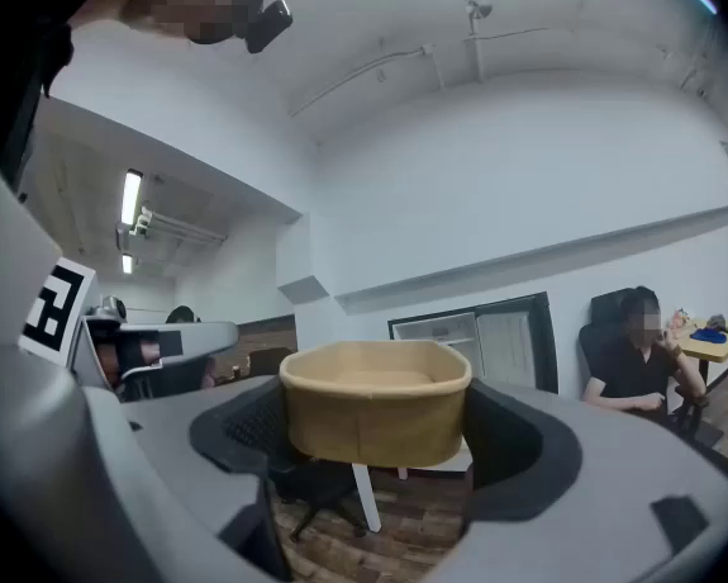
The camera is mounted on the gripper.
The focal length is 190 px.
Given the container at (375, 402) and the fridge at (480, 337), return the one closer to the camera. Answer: the container
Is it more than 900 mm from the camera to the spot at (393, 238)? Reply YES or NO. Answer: YES
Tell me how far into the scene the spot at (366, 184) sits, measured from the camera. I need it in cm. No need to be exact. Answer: around 135 cm
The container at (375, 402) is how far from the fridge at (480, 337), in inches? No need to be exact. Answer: around 27 in
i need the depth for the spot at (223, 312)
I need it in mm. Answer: around 2316 mm
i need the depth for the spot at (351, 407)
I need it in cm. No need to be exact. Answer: around 6 cm
